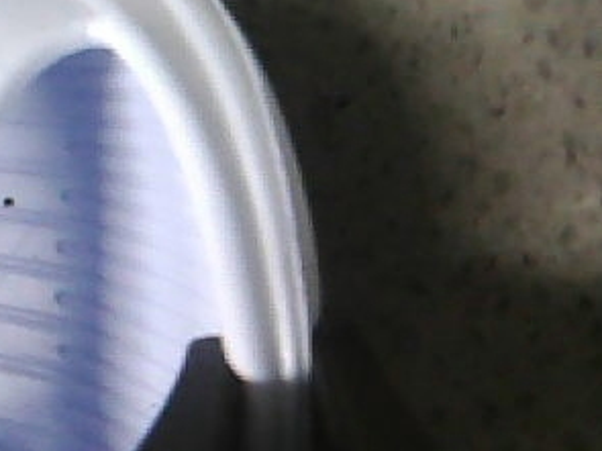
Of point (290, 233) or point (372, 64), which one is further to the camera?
point (372, 64)

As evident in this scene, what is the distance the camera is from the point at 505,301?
0.143 m

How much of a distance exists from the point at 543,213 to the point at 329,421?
6.0 cm

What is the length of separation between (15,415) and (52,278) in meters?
0.021

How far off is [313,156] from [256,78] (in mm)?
48

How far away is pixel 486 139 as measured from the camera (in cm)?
14.6

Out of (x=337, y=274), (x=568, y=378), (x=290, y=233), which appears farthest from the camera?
(x=337, y=274)

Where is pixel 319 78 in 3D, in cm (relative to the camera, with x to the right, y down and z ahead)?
(0.3, -2.4, 16.3)

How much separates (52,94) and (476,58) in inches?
2.51

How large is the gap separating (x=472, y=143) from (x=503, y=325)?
2.6 centimetres

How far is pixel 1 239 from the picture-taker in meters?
0.156

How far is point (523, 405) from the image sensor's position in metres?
0.142

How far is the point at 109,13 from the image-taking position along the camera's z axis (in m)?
0.120

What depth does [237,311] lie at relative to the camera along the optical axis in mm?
106

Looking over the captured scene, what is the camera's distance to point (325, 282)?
160 millimetres

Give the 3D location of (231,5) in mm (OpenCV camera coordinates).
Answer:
(-12, -39, 175)

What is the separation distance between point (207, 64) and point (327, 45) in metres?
0.050

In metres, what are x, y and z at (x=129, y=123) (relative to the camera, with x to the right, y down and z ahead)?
(-0.025, -0.015, 0.146)

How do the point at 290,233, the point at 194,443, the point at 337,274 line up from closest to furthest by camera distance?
the point at 194,443 < the point at 290,233 < the point at 337,274

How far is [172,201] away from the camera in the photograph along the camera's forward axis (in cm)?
14.3

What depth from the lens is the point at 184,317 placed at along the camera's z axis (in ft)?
0.464

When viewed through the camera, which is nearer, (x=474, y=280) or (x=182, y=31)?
(x=182, y=31)
